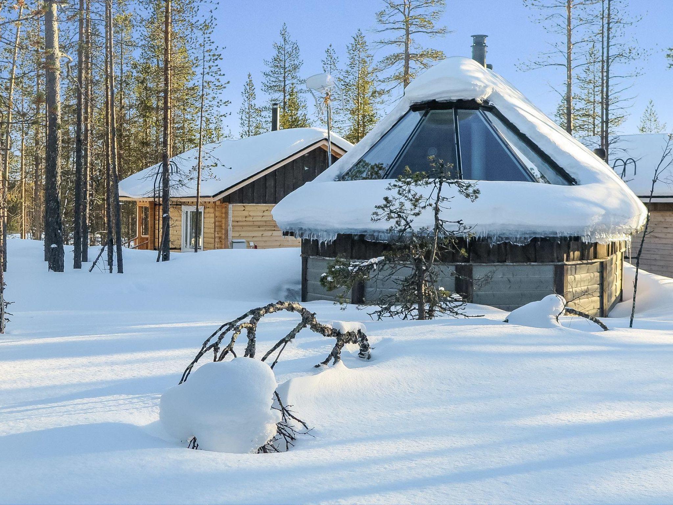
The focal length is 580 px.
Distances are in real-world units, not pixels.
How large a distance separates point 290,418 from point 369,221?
568 centimetres

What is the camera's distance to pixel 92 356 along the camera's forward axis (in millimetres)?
4023

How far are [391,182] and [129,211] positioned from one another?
3075 cm

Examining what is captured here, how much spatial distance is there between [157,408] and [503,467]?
5.21ft

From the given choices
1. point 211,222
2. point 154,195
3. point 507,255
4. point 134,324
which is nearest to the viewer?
point 134,324

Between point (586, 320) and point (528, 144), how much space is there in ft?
14.1

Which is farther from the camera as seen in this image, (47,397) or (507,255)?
(507,255)

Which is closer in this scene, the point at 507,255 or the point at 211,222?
the point at 507,255

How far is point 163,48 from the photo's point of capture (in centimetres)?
1609

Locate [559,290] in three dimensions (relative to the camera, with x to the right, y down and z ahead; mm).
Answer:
(3227, 554, 8406)

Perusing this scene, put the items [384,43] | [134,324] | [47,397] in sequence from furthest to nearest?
[384,43] → [134,324] → [47,397]

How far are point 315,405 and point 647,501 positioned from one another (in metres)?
1.46

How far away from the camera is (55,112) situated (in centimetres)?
1057

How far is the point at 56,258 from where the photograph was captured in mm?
11461

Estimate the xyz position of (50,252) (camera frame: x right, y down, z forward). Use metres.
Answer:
(-5.77, -0.01, 11.71)

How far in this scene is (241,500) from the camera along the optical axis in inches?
72.1

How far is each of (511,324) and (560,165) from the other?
555 cm

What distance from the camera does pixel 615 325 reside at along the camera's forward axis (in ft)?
20.7

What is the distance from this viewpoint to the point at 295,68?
124 ft

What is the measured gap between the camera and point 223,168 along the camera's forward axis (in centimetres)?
2044

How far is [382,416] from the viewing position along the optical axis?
8.98 ft

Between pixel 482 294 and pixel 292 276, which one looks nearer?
pixel 482 294

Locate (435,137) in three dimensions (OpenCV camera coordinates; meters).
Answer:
(1.64, -1.90, 9.62)
